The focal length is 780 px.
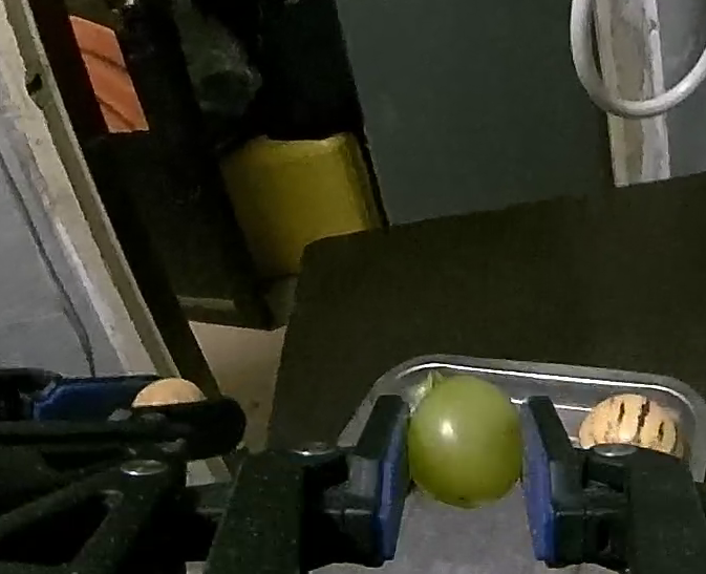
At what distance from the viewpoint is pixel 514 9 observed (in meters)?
1.176

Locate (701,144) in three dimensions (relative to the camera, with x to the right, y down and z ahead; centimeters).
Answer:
(41.8, -17.0, 86.9)

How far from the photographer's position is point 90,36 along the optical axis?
1.603 meters

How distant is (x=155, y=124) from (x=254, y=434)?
27.54 inches

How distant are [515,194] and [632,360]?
922 millimetres

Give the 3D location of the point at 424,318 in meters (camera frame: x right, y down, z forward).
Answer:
(0.051, 0.023, 0.560)

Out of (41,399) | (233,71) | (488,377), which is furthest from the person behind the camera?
(233,71)

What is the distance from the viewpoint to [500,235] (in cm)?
62.2

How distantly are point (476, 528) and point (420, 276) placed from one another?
0.246m

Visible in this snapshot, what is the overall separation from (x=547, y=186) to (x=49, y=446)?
1.260 meters

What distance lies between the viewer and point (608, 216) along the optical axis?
1.970 feet

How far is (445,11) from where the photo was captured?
117.9cm

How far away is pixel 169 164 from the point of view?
67.72 inches

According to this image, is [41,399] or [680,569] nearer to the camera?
[680,569]

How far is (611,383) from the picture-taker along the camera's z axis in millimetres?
435

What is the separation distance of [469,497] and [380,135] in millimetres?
1211

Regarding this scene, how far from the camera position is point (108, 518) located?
3.30 inches

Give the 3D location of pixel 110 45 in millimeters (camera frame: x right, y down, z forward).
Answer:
(-540, -510, 1598)

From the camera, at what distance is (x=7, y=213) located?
0.975 m

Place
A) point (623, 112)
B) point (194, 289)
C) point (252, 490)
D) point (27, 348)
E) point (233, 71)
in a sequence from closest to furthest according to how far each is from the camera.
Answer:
1. point (252, 490)
2. point (623, 112)
3. point (27, 348)
4. point (233, 71)
5. point (194, 289)

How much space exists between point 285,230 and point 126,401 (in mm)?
1725

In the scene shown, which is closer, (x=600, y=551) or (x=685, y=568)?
(x=685, y=568)

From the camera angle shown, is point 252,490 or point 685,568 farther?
point 252,490
